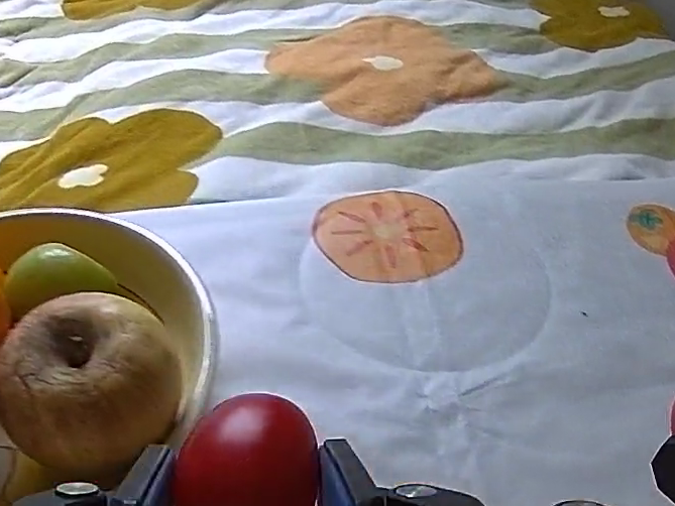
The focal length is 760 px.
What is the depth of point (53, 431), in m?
0.26
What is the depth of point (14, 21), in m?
1.10
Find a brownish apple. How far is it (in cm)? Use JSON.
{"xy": [88, 378], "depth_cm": 26.2}
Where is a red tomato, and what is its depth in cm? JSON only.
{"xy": [247, 468], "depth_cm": 14.6}
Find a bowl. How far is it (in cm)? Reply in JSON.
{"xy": [196, 299], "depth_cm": 33.4}
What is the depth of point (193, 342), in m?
0.33
